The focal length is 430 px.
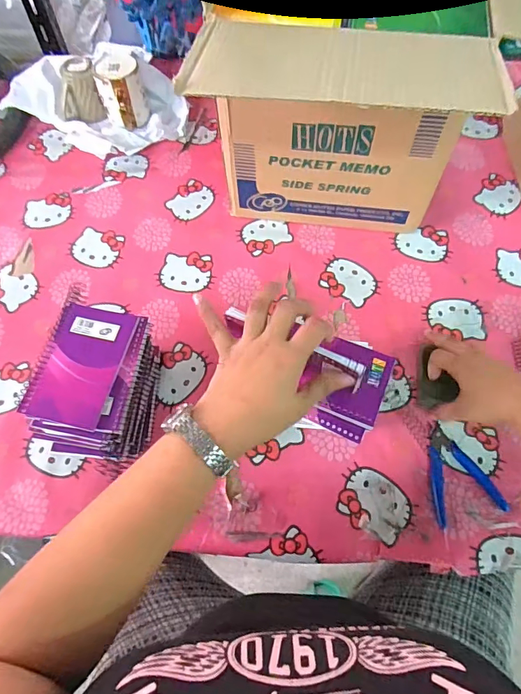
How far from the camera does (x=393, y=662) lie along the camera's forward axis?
0.253 metres

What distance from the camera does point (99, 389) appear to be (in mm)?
441

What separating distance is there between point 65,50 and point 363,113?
754 millimetres

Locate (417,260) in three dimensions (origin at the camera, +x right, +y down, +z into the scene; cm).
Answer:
(24.2, -13.2, 66.1)

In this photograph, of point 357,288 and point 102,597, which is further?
point 357,288

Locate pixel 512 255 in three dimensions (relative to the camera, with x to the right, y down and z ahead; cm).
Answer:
(38.5, -14.1, 65.9)

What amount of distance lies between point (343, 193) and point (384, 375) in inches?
12.53

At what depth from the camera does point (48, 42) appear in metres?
0.885

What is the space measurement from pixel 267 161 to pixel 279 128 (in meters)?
0.055

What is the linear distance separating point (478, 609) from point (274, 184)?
611mm

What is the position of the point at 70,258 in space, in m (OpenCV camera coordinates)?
(-0.300, -0.139, 0.679)

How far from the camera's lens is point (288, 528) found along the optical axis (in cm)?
50.3

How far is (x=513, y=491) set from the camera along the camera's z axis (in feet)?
1.697

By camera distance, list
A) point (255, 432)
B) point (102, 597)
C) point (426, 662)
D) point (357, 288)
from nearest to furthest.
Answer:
point (426, 662)
point (102, 597)
point (255, 432)
point (357, 288)

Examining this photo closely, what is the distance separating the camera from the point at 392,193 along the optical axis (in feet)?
2.022

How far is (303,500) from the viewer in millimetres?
518

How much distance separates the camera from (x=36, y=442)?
1.809 feet

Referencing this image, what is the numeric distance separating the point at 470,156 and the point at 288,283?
40.0 cm

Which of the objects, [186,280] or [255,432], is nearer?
[255,432]

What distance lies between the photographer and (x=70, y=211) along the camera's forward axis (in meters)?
0.727

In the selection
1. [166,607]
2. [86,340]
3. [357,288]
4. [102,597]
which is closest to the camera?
[102,597]

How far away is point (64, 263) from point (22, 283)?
6.8cm
